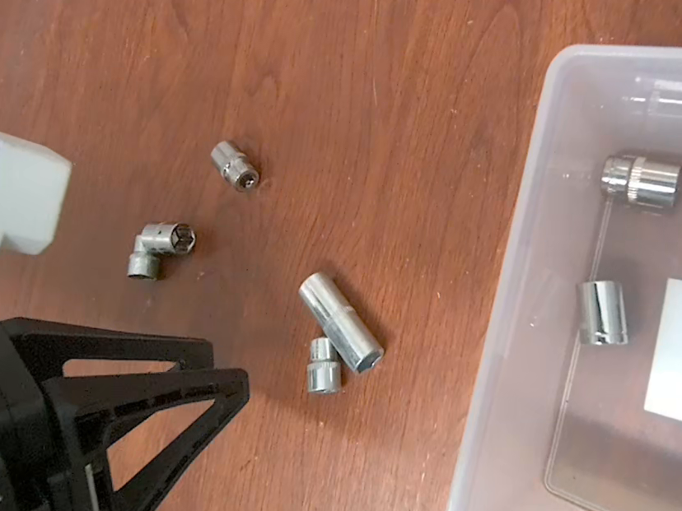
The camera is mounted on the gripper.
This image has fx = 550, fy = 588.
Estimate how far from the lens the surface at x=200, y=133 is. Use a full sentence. Along the camera's viewing axis, the surface at x=200, y=133 is 14.0 in out.
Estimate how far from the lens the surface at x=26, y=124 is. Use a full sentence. Along the camera's viewing axis, the surface at x=26, y=124 is 19.0 in out.
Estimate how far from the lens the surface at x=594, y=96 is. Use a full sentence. Along the camera's viewing axis, the surface at x=594, y=96 is 6.3 in out.
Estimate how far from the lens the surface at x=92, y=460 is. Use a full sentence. Along the camera's viewing axis, the surface at x=92, y=460 is 8.0 in out.
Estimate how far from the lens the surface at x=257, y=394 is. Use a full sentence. Along the camera's viewing axis, the surface at x=257, y=394 is 11.8 in out.
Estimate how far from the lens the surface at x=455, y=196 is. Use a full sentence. Along the camera's viewing axis, the surface at x=455, y=196 is 9.5 in out.
